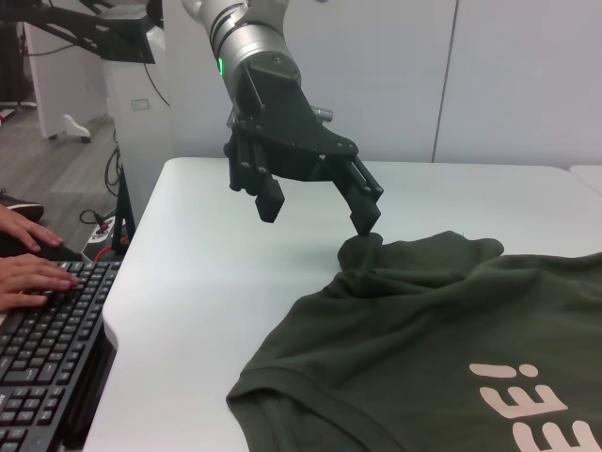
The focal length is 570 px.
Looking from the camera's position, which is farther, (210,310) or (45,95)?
(45,95)

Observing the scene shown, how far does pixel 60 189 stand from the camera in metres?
2.586

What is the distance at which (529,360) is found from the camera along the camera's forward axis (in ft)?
1.447

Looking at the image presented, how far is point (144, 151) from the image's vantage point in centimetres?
164.5

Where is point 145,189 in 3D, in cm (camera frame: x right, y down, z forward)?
(-48.3, -11.3, 171.3)

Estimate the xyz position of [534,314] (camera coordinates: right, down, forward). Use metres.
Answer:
(0.195, 0.075, 0.491)

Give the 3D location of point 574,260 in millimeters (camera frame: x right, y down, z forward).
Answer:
(261, 32, 562)

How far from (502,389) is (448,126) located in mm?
512

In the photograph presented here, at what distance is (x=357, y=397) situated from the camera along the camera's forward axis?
396 mm

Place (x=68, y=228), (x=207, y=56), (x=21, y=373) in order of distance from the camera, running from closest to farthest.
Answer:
(x=21, y=373), (x=207, y=56), (x=68, y=228)

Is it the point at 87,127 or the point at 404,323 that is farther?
the point at 87,127

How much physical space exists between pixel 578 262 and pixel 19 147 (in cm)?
310.0

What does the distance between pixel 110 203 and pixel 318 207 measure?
6.459ft

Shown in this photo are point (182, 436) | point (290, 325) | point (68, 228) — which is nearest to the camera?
point (182, 436)

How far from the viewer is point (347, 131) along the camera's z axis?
846mm

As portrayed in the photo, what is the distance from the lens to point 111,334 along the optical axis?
18.05 inches

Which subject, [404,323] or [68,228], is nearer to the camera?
[404,323]

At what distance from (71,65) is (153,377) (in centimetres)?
314.6

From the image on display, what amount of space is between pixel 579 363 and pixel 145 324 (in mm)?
342

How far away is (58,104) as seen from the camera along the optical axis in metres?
3.106

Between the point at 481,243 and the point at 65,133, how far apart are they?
3.120 m

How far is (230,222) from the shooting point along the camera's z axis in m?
0.646

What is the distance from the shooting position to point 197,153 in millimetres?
860
